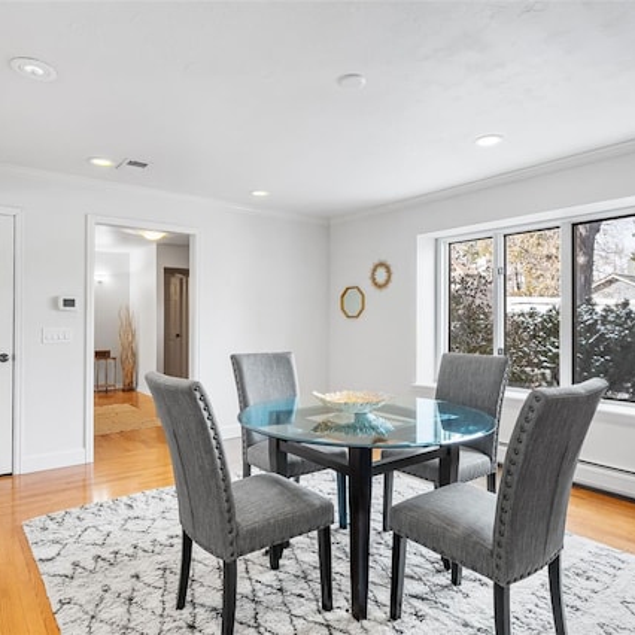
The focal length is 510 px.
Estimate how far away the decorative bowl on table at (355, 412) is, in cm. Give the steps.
Edges: (313, 395), (386, 400)
Physical size ≈ 35.2 cm
Apparent size = √((386 − 313)² + (400 − 395)²) = 73 px
Distance = focal length × physical size / apparent size = 510 × 35.2 / 73 = 245.9 cm
